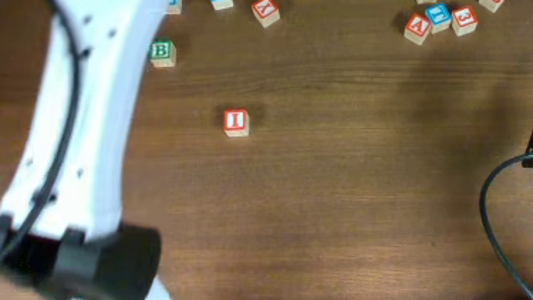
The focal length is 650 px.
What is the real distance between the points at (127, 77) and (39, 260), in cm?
15.1
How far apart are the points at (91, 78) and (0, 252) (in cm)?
12.1
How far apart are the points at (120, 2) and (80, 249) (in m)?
0.158
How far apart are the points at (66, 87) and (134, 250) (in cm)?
12.7
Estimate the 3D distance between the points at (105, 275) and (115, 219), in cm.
4.1
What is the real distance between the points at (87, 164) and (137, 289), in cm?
12.1
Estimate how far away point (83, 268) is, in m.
0.401
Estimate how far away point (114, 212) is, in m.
0.442
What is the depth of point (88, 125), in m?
0.418
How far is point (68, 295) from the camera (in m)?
0.467
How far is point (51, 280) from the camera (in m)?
0.464
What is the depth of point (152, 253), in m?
0.497
